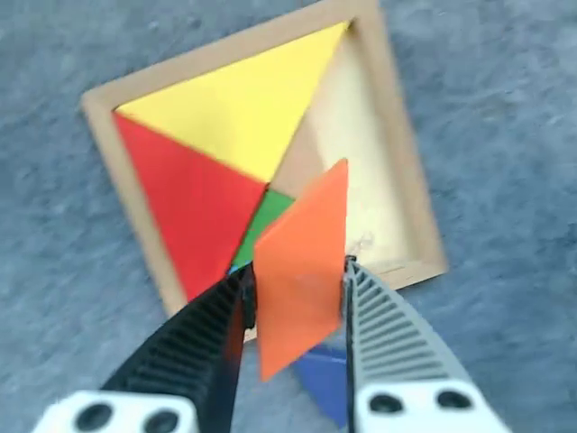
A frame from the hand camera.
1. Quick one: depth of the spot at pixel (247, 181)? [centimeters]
16.6 centimeters.
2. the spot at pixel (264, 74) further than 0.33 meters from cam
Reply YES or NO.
NO.
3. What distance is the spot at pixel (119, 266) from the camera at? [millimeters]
182 millimeters.
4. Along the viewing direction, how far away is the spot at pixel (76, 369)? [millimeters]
189 millimeters.
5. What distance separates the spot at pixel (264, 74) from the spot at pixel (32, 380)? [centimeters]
17.4 centimeters.
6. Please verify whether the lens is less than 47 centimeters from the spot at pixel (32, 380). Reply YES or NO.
YES.
